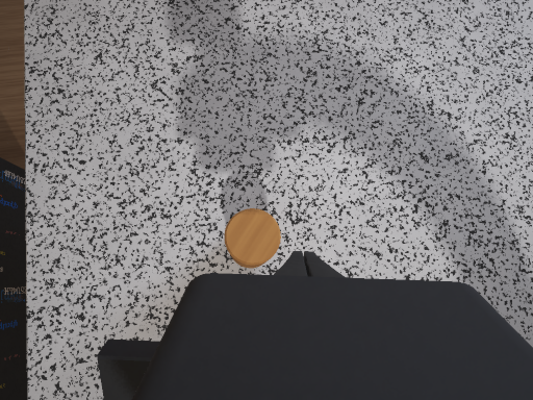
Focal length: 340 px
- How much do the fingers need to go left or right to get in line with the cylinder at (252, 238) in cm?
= left: 2.7
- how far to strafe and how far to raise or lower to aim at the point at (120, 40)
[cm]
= left: 16.7, up: 11.0
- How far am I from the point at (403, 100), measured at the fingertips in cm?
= 26.7
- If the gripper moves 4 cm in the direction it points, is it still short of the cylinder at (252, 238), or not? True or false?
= true
